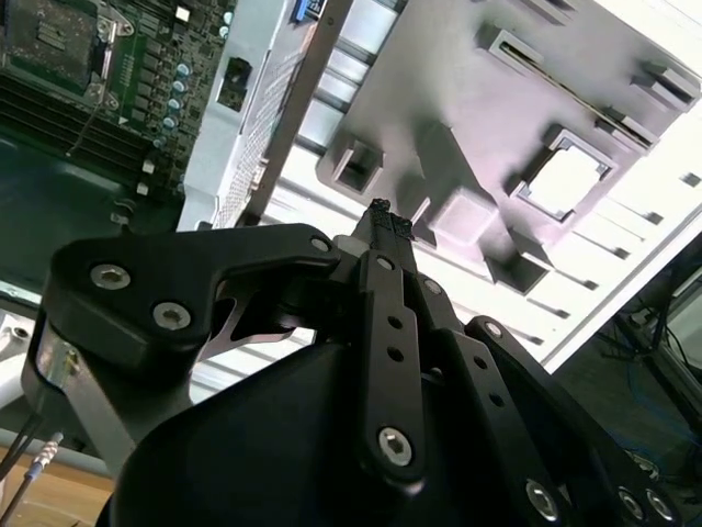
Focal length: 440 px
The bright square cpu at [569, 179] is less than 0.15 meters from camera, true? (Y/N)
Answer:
N
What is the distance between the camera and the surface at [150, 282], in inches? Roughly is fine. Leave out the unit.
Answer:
3
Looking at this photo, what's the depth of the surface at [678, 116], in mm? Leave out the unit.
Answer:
325
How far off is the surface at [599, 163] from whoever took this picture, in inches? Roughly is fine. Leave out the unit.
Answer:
13
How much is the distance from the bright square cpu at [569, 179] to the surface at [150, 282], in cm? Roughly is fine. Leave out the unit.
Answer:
34
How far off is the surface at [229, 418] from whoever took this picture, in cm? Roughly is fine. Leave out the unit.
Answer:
6
